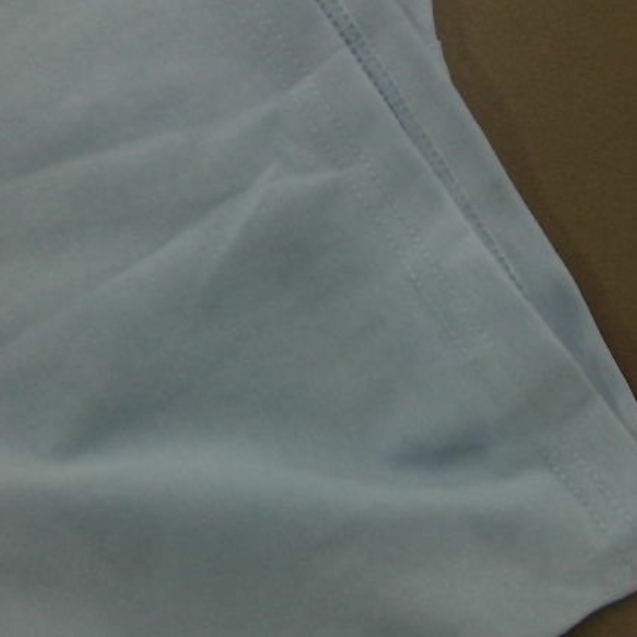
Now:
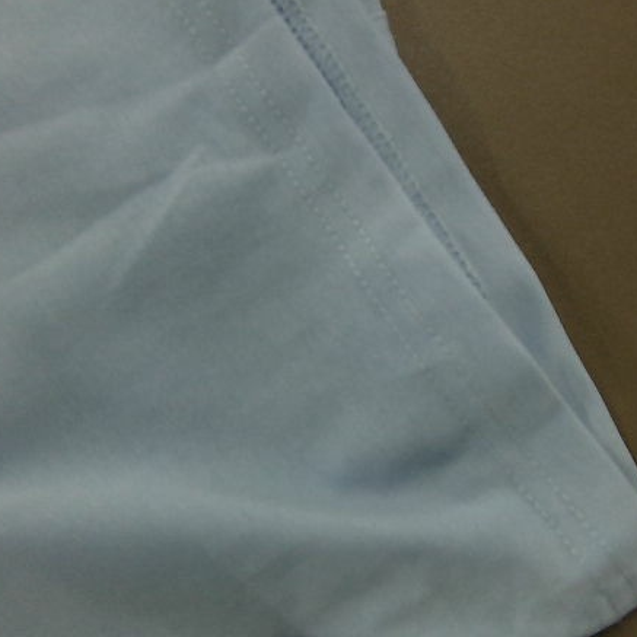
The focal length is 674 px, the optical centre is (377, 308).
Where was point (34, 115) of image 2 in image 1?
[131, 135]
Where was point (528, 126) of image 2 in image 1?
[567, 145]
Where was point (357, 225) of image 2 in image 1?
[413, 233]
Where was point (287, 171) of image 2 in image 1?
[352, 185]
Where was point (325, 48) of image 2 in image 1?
[386, 76]
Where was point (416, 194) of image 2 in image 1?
[465, 206]
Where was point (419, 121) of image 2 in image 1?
[469, 141]
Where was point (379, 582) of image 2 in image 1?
[431, 546]
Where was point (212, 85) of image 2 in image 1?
[286, 108]
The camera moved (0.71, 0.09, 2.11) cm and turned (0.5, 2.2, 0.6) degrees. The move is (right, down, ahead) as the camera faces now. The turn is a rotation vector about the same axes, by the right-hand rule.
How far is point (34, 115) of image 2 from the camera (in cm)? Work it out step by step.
Same point in image 1: (131, 135)
Lens distortion: small
With the camera's turn undone = (131, 135) rotated by (-0.5, -2.2, -0.6) degrees = (100, 141)
Shift in x = 100 - 34 = 66 px
Pixels from centre = 100 - 377 = -277 px
Depth = (focal length × move right - pixels from centre × move ahead) / shift = (674 × 0.71 - (-277) × 2.11) / 66 = (478.54 - (-584.47)) / 66 = 1063.01 / 66 = 16.1 cm
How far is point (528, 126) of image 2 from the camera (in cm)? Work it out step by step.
Same point in image 1: (567, 145)
Lens distortion: small
With the camera's turn undone = (567, 145) rotated by (-0.5, -2.2, -0.6) degrees = (537, 151)
Shift in y = 151 - 126 = 25 px
Pixels from centre = 151 - 308 = -157 px
Depth = (focal length × move down - pixels from centre × move ahead) / shift = (674 × 0.09 - (-157) × 2.11) / 25 = (60.66 - (-331.27)) / 25 = 391.93 / 25 = 15.7 cm
